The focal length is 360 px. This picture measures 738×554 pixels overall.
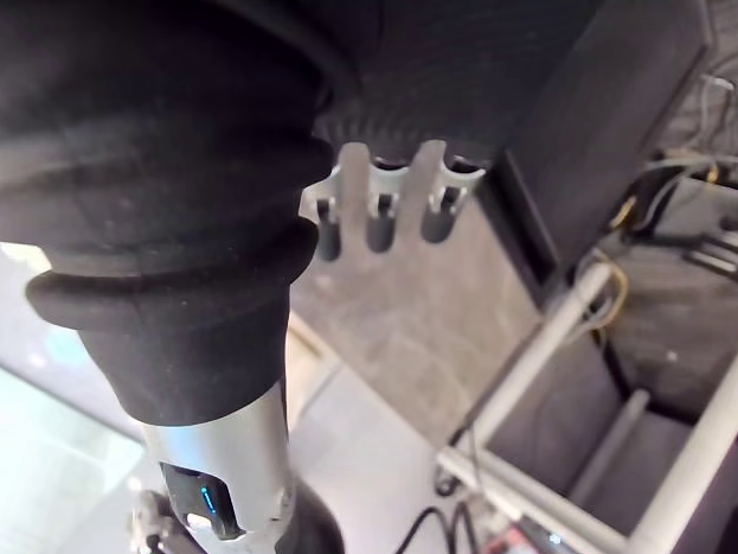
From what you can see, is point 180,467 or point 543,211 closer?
point 180,467

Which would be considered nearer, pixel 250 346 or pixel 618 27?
pixel 250 346

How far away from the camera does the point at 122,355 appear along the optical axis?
6.4 centimetres

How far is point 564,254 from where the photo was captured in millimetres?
301

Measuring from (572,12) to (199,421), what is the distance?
10.6cm

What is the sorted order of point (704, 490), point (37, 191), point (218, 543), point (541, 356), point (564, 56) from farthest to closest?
point (541, 356)
point (704, 490)
point (218, 543)
point (564, 56)
point (37, 191)

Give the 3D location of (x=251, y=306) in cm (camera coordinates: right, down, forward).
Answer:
(-2.2, 0.5, 6.6)

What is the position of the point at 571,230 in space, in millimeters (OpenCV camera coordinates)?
(164, -37, 301)

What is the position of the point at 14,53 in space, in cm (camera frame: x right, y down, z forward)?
(-3.9, -2.4, 3.8)

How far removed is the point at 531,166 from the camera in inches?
10.29

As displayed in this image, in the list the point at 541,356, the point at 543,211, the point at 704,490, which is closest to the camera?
the point at 543,211

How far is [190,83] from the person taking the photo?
0.042m

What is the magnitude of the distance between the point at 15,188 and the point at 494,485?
0.958 meters

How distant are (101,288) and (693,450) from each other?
3.143 feet

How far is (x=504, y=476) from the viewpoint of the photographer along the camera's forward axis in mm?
821

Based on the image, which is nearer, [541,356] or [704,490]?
[704,490]

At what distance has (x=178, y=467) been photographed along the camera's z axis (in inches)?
3.25

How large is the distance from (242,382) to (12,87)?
0.059 metres

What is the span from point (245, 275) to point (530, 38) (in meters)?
0.064

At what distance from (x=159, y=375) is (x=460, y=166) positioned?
3.83 inches

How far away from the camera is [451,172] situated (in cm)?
11.4

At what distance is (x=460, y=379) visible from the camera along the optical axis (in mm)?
262

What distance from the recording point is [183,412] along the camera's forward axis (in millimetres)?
73
